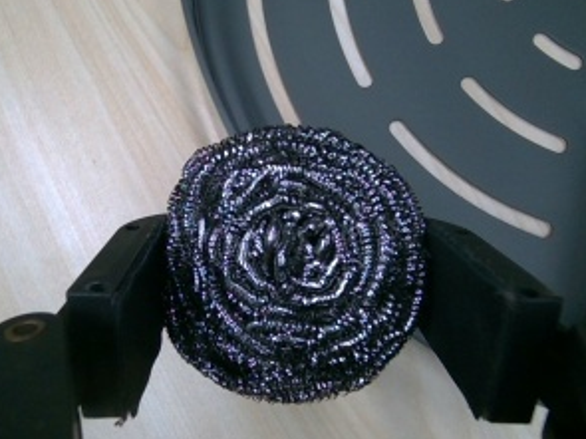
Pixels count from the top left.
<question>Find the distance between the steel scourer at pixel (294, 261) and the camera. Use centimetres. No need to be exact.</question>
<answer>8</answer>
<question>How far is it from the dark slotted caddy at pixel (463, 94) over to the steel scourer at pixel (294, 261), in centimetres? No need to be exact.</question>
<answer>17</answer>
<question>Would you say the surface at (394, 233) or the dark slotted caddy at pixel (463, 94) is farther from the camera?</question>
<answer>dark slotted caddy at pixel (463, 94)</answer>
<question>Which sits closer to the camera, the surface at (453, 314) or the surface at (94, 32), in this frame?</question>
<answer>surface at (453, 314)</answer>
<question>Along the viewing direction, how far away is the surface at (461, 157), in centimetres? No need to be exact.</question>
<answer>21</answer>
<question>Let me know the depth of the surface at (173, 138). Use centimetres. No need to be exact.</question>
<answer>21</answer>
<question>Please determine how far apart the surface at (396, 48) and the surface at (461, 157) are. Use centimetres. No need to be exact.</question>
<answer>6</answer>
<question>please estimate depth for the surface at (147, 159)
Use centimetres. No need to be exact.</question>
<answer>20</answer>
